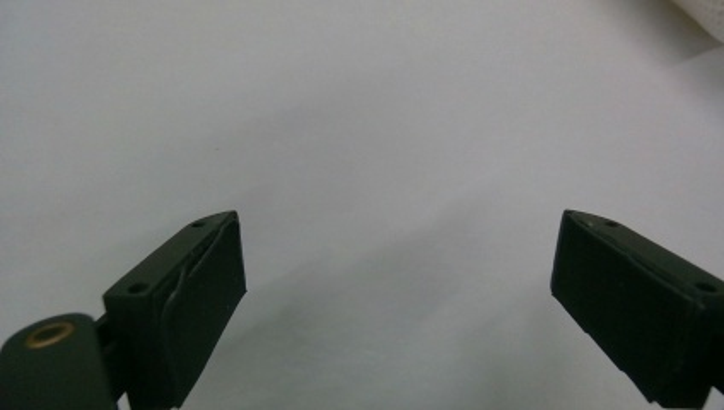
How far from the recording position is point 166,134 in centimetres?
15.3

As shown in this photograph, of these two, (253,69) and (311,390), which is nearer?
(311,390)

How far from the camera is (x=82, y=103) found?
0.16m

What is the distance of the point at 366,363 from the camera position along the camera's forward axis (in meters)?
0.13

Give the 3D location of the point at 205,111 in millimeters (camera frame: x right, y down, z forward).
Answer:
(-67, -40, 159)

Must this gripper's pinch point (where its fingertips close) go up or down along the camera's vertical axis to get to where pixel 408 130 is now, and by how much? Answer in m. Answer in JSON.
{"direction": "up", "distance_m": 0.041}

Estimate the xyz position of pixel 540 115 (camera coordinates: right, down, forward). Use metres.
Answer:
(0.085, -0.043, 0.177)

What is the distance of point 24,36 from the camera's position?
16.8cm

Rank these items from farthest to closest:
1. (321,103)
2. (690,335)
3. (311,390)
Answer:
(321,103) > (311,390) > (690,335)

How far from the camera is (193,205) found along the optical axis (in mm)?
142

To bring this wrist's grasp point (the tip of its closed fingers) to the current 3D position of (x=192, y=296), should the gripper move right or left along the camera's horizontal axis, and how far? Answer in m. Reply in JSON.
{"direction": "left", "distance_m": 0.043}

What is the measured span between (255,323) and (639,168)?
179 mm

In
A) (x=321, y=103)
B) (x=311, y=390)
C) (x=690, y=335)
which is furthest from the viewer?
(x=321, y=103)

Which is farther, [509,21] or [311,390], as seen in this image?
[509,21]

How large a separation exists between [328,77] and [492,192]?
92 mm

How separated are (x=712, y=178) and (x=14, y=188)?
0.955 feet

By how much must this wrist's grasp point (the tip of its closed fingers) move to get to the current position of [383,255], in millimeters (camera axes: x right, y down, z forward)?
(-2, 12, 29)

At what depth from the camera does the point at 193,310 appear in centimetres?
7.2

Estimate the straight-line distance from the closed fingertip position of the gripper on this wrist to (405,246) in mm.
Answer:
33

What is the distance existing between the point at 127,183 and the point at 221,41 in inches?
3.20

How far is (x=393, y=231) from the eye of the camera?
0.481 ft

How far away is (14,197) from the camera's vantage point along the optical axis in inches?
5.34

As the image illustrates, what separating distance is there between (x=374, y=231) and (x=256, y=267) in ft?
0.15

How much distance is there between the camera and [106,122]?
0.501 ft

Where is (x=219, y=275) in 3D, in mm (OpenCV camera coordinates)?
(-32, 16, 83)

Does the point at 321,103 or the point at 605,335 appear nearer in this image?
the point at 605,335

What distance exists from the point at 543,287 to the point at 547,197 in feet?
0.13
